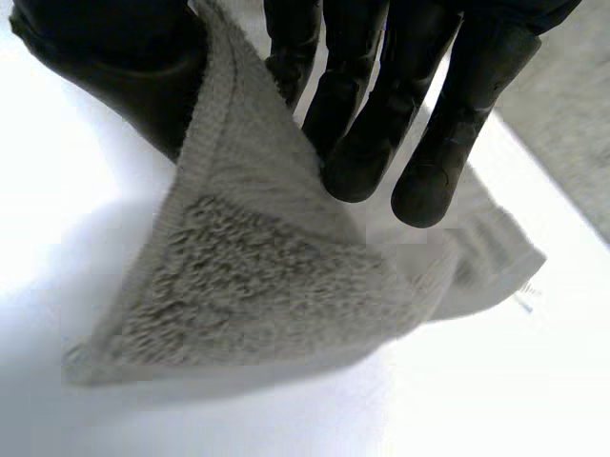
Q: In terms of distance to the camera, which is greater: pixel (500, 119) or pixel (579, 291)?
A: Comparing pixel (579, 291) and pixel (500, 119), the more distant object is pixel (500, 119).
Q: I'm checking: pixel (518, 349) further than 17 in from the camera? (Y/N)
A: N
Q: Pixel (544, 363) or pixel (558, 431), which one's closer?
A: Of pixel (558, 431) and pixel (544, 363), the one in front from the camera's view is pixel (558, 431).
Q: Need depth of pixel (545, 148) from the camera. Report lengths in inches. Roughly is fine.
A: The distance from the camera to pixel (545, 148) is 23 in.
Q: From this vantage point, how far off is pixel (597, 184), in inches? Roughly is fine.
A: Pixel (597, 184) is at a depth of 22 in.
Q: Estimate how far pixel (579, 291) lies from pixel (518, 349) in the physical scene. Report lengths in inches. Roughly is fine.
A: The vector from pixel (518, 349) to pixel (579, 291) has a length of 7 in.
